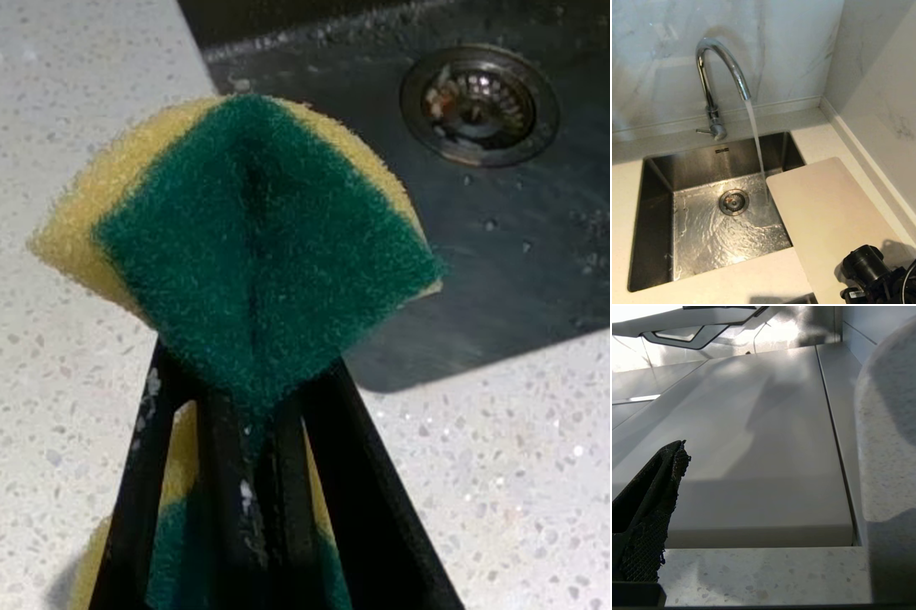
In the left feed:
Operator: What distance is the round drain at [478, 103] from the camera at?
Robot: 75 centimeters from the camera.
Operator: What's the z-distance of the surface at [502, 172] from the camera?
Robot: The surface at [502, 172] sits about 72 centimeters away.
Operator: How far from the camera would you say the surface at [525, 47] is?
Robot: Its depth is about 78 centimeters.
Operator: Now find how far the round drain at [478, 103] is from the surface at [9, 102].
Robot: Just about 44 centimeters.
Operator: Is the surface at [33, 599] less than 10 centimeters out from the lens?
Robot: no
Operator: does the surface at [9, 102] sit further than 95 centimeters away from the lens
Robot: no
